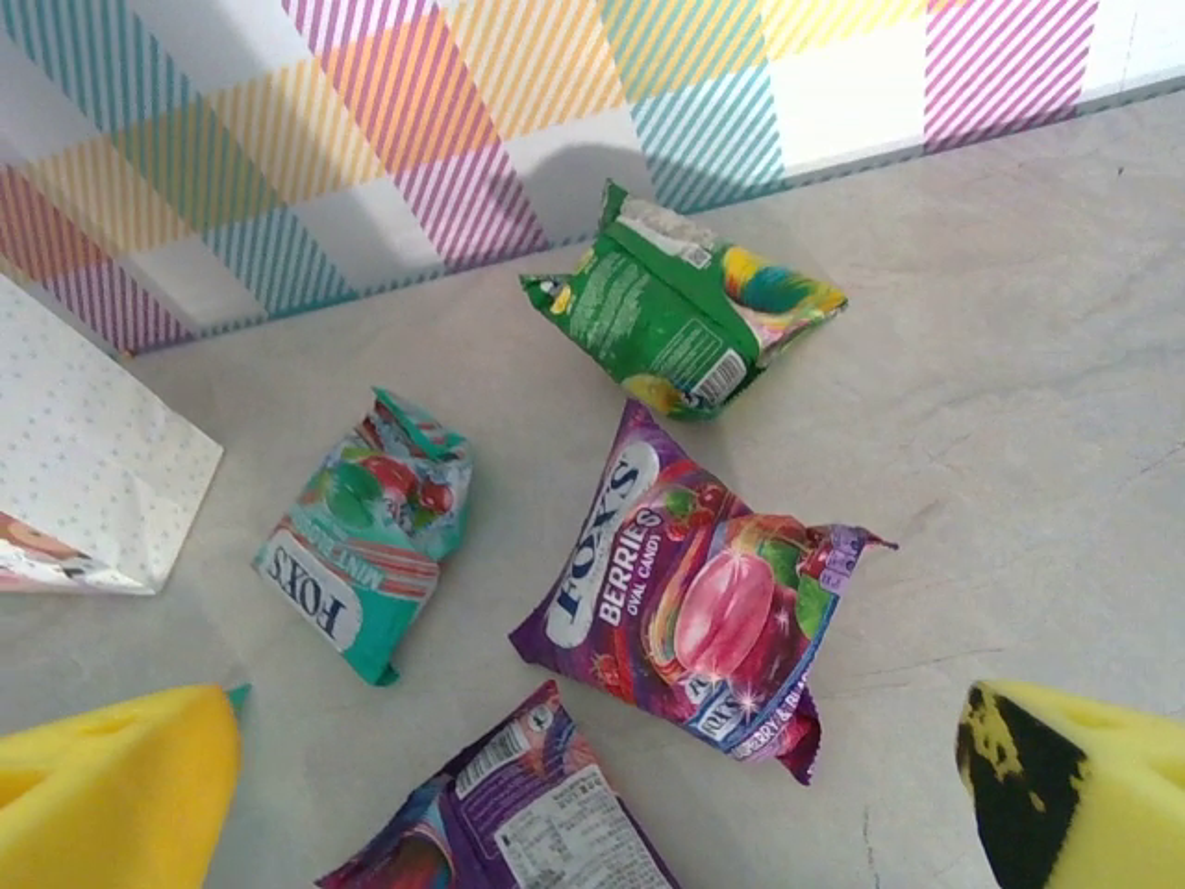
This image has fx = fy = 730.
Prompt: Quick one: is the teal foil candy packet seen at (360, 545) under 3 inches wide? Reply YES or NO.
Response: NO

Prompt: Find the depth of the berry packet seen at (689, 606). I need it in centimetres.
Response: 28.5 centimetres

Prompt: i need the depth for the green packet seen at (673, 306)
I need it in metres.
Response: 0.379 metres

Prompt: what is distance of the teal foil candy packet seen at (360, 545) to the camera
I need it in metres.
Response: 0.376 metres

